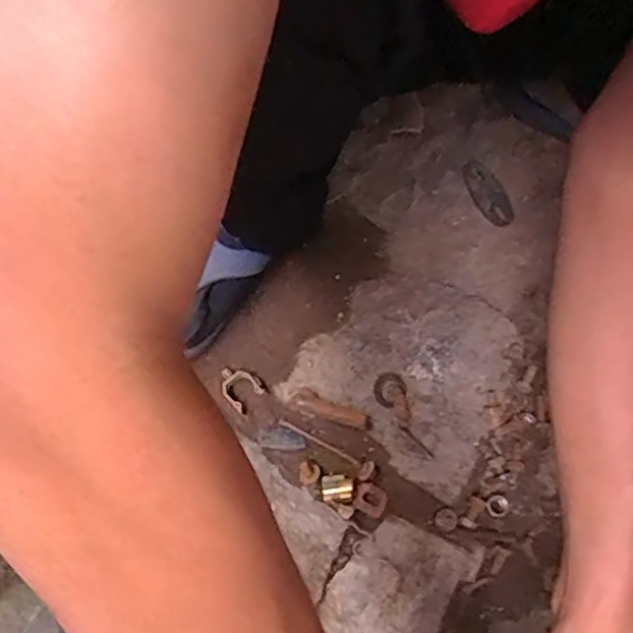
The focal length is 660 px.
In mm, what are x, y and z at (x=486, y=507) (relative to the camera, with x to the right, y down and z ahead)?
(134, 149, 516)

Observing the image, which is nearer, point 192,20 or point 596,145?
point 192,20

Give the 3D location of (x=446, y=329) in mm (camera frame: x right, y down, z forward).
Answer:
(109, 11, 554)

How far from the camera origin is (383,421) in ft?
1.75

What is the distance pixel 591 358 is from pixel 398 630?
0.26m

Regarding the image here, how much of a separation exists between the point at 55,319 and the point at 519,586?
0.47m

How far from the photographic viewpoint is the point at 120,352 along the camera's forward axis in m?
0.14

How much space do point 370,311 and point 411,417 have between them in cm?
9.8

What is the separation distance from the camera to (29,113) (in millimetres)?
118

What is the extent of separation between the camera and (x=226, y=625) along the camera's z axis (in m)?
0.17

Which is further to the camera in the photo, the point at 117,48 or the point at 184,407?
the point at 184,407

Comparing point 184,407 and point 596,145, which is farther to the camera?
point 596,145

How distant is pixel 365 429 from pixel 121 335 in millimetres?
406

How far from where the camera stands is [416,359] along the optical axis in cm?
54.8

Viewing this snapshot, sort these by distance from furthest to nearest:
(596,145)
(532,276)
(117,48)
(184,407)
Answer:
(532,276) > (596,145) > (184,407) > (117,48)

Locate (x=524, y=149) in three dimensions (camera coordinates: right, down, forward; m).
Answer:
(0.193, -0.155, 0.610)

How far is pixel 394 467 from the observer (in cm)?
53.3

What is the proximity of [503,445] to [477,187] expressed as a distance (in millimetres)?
233

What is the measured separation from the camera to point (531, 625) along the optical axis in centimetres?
48.9

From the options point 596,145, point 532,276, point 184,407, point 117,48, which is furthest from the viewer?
point 532,276

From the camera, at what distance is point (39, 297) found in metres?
0.13

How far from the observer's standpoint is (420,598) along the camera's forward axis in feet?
1.62
